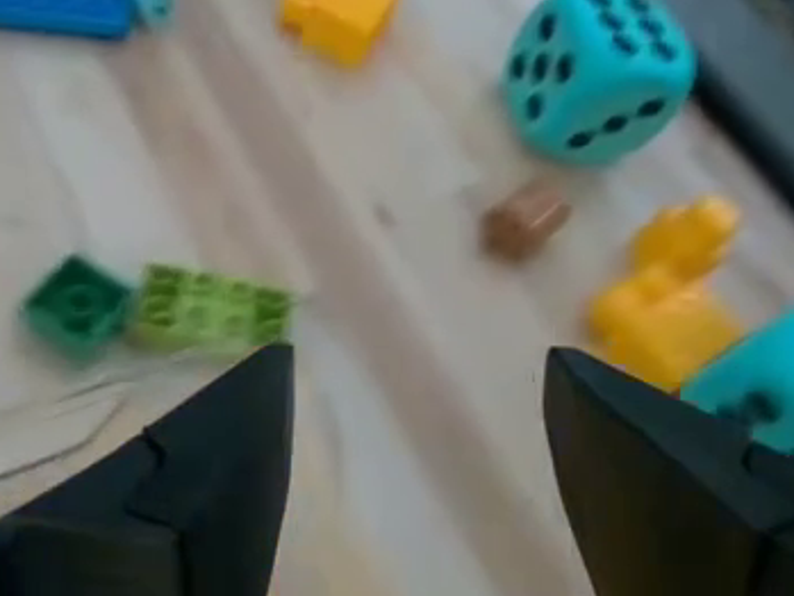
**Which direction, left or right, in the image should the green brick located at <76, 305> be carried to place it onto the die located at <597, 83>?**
right

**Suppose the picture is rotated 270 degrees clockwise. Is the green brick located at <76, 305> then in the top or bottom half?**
bottom

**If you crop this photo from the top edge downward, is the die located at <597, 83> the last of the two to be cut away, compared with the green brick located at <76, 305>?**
no

